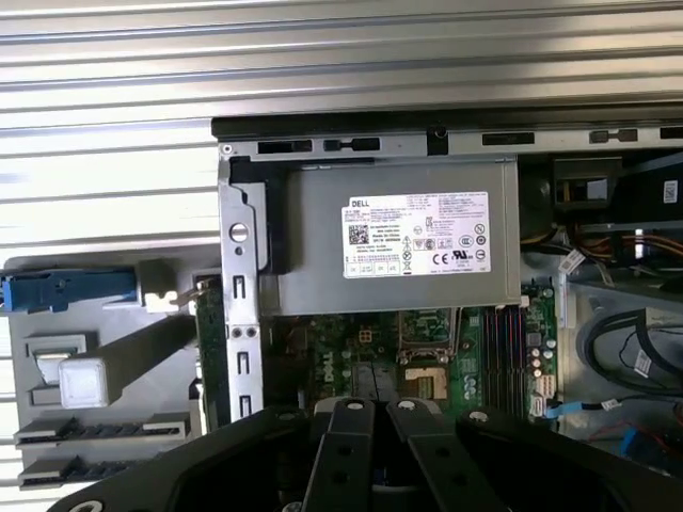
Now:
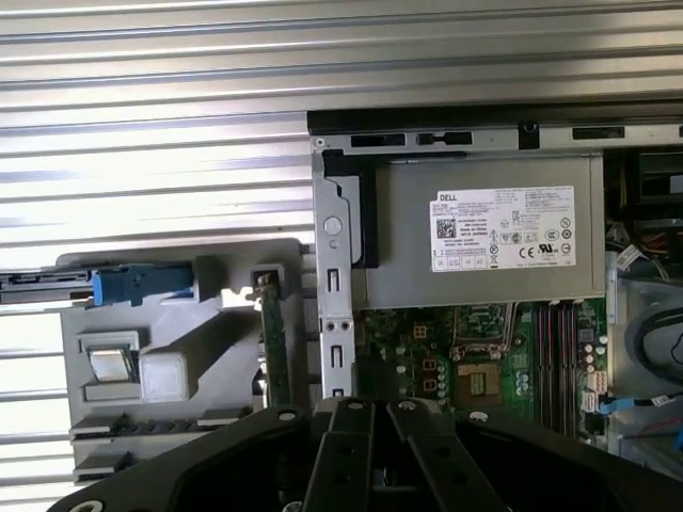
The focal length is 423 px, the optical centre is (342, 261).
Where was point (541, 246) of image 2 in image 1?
[455, 253]
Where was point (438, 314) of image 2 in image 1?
[383, 318]
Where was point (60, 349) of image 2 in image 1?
[8, 353]
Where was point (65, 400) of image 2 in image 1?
[13, 404]
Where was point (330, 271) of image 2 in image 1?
[236, 278]
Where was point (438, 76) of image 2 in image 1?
[385, 79]
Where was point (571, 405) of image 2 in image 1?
[519, 410]
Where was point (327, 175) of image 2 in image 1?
[232, 182]
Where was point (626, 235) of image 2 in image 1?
[569, 239]
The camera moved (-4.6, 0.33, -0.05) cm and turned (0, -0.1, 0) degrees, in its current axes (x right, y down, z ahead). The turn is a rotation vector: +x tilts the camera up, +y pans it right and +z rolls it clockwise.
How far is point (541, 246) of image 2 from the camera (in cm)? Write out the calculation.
In image 1: (455, 253)
Lens distortion: small
Without the rotation = (455, 253) rotated by (0, 0.1, 0) degrees = (456, 253)
Shift in x = 456 - 541 = -85 px
Pixels from centre = 456 - 342 = 114 px
Depth = (focal length * move right - pixels from centre * move ahead) / shift = (423 * (-4.6) - 114 * (-0.05)) / (-85) = (-1945.8 - (-5.7)) / (-85) = -1940.1 / (-85) = 22.8 cm
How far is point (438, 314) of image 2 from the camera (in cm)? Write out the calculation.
In image 1: (383, 318)
Lens distortion: small
Without the rotation = (383, 318) rotated by (0, 0.1, 0) degrees = (384, 318)
Shift in x = 384 - 438 = -54 px
Pixels from centre = 384 - 342 = 42 px
Depth = (focal length * move right - pixels from centre * move ahead) / shift = (423 * (-4.6) - 42 * (-0.05)) / (-54) = (-1945.8 - (-2.1)) / (-54) = -1943.7 / (-54) = 36.0 cm
